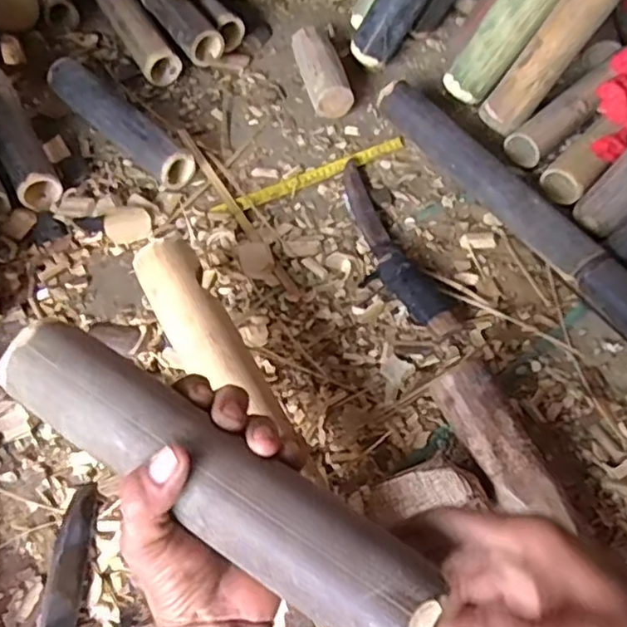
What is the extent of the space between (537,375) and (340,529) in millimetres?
470

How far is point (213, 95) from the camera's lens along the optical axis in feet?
3.07

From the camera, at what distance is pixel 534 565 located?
0.31 m

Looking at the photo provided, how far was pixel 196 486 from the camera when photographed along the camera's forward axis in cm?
32.0

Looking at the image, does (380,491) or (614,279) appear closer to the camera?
(380,491)

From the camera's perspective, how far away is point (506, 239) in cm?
80.6

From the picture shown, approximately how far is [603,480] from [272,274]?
1.397 ft

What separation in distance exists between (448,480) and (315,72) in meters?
0.59

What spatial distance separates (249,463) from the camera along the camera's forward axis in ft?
1.07

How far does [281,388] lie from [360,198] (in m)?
0.29

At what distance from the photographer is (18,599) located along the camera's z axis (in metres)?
0.57

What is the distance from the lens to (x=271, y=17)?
3.385ft

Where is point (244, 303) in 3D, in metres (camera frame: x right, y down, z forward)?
(-0.083, -0.012, 0.750)

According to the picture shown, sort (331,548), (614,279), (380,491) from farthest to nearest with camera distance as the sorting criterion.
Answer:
(614,279)
(380,491)
(331,548)

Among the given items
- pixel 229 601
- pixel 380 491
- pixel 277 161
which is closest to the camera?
pixel 229 601

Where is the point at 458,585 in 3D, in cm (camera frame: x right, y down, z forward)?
(8.3, 15.6, 36.7)

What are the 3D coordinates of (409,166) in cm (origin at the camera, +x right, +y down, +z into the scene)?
(13.3, -20.5, 87.6)

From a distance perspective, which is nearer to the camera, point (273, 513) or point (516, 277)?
point (273, 513)

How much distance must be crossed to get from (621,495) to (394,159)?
50.5 cm

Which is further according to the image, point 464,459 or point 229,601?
point 464,459

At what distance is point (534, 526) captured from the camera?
318mm

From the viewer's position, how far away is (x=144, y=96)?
922 mm

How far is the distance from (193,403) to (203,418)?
0.02m
